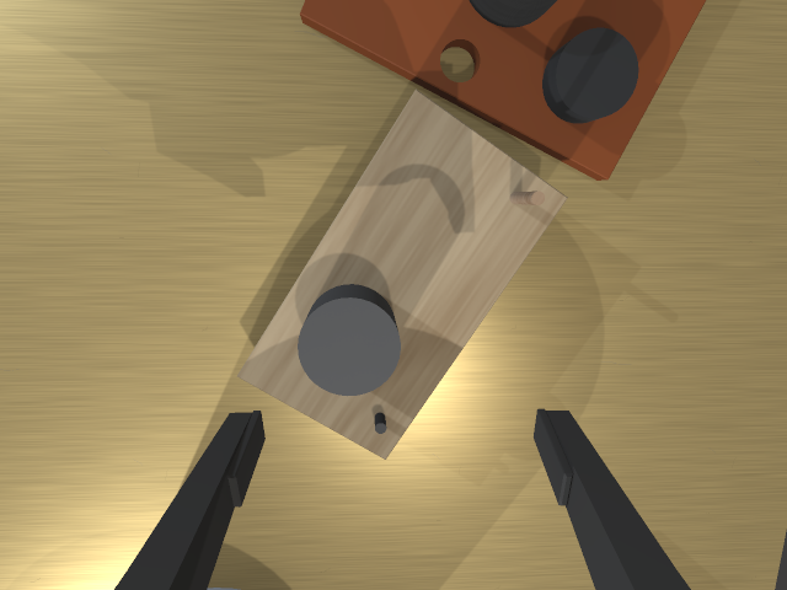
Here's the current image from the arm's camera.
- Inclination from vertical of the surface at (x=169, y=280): 90 deg
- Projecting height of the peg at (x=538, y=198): 0.027 metres
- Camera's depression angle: 78 deg
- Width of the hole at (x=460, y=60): 0.018 metres
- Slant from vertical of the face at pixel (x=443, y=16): 90 deg
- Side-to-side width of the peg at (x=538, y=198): 0.005 metres
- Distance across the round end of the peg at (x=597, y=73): 0.035 metres
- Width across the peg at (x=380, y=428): 0.005 metres
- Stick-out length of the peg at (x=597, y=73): 0.016 metres
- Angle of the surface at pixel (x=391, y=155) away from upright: 90 deg
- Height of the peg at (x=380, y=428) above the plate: 0.010 metres
